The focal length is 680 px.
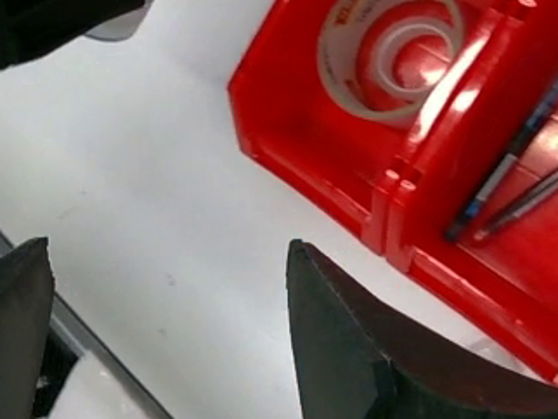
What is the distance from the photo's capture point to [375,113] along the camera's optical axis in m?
0.402

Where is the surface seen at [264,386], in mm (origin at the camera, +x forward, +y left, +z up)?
(471, 11, -120)

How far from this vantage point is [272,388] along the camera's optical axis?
18.40 inches

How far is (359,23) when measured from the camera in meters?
0.416

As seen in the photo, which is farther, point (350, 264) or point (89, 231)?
point (89, 231)

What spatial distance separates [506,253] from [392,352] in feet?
1.059

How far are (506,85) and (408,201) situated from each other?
0.240 ft

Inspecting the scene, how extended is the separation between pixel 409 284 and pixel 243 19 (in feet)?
0.718

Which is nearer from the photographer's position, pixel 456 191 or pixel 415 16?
pixel 456 191

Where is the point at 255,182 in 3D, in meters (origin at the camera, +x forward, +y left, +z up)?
(0.479, 0.017, 0.019)

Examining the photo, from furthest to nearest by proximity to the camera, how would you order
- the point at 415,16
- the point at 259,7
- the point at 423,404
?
the point at 259,7, the point at 415,16, the point at 423,404

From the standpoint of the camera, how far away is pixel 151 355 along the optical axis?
52.2cm

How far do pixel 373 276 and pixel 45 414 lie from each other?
324 millimetres

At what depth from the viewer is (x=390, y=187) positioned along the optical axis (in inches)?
13.66

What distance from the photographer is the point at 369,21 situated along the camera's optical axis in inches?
16.45

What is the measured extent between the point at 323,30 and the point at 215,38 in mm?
121

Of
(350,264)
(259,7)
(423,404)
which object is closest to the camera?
(423,404)

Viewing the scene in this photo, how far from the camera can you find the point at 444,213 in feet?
1.275

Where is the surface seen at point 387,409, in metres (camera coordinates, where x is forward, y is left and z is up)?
(0.074, -0.011, -0.021)

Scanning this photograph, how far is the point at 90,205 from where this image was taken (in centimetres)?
56.0

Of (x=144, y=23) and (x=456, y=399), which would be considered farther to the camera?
(x=144, y=23)

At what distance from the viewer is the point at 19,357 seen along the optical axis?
0.118 meters

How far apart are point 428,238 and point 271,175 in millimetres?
127
